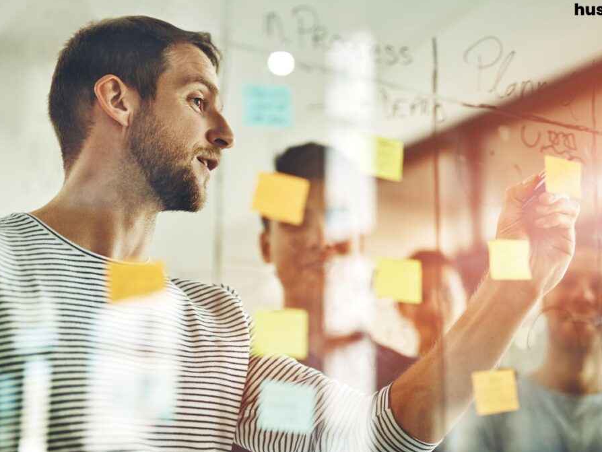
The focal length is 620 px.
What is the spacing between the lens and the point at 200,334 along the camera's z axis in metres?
1.03

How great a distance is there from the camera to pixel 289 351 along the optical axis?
3.66ft

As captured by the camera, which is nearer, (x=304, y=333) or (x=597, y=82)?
(x=304, y=333)

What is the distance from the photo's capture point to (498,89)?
1.36 metres

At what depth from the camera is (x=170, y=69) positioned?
1034mm

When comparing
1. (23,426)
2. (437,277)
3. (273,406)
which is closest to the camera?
(23,426)

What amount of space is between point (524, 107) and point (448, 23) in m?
0.25

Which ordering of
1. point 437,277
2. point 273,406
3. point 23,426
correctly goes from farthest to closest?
1. point 437,277
2. point 273,406
3. point 23,426

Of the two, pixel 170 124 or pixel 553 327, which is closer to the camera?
pixel 170 124

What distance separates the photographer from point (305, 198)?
1185mm

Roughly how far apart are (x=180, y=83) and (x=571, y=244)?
0.86 metres

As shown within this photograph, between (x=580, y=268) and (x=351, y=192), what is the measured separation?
562 millimetres

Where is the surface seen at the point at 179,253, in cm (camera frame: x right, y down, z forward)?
(-21, 5, 105)

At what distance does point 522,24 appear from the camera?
1.38 metres

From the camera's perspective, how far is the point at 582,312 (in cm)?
138

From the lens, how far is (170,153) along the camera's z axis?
1.02 m

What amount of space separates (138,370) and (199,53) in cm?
54

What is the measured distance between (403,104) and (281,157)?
12.2 inches

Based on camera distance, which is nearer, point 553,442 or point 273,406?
point 273,406

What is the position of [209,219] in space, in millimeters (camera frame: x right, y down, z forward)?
(-161, -11, 1089)

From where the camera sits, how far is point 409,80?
129 centimetres

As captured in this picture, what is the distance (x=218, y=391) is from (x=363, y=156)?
21.3 inches

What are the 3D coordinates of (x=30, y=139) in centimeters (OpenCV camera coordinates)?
(-43, -14, 99)
